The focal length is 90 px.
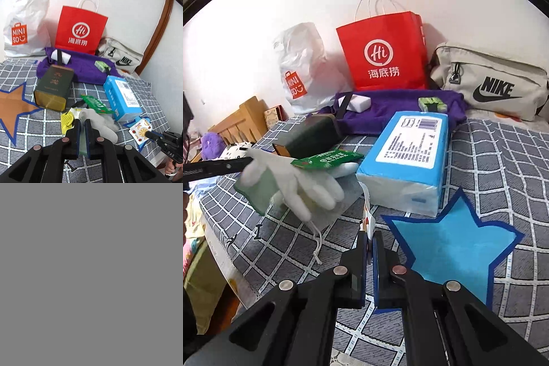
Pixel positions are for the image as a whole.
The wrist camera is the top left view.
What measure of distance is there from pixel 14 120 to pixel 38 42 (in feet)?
1.096

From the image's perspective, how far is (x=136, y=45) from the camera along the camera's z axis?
620 mm

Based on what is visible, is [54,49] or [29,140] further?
[54,49]

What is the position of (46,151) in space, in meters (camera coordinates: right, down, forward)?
(-0.036, 0.049, 0.056)

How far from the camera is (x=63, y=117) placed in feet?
0.657

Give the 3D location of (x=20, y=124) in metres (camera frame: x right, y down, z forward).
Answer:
(-0.162, 0.073, 0.152)

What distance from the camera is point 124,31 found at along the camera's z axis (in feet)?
1.704

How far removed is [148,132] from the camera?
18.8cm

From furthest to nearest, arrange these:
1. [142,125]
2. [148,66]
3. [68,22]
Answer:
[148,66] → [68,22] → [142,125]

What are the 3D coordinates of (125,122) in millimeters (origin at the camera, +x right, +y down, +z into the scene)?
(115, 100, 276)

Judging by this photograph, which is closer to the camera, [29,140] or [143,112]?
[29,140]

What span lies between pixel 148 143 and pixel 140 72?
2.301 feet

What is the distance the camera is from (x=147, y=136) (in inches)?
7.48

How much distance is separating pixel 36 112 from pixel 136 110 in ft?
0.933

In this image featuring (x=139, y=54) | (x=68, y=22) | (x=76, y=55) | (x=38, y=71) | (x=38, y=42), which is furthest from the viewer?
(x=139, y=54)

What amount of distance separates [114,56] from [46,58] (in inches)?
14.76

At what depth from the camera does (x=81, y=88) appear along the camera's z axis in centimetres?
31.1

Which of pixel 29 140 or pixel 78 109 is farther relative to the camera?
pixel 78 109

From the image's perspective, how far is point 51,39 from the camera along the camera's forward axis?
1.472 ft

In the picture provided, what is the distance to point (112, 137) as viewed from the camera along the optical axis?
0.135 metres

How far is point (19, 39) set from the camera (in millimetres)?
242

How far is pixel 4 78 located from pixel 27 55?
169mm

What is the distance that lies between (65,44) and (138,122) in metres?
0.460
